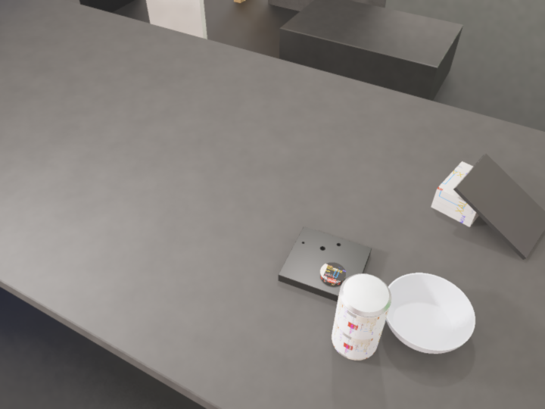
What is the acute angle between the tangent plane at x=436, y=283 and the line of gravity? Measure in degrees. 19
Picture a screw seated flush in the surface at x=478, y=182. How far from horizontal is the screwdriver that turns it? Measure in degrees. 64
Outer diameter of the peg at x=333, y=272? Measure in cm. 4.0
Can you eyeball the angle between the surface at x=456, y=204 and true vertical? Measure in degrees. 0
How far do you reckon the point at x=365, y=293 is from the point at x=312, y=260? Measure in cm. 18.1
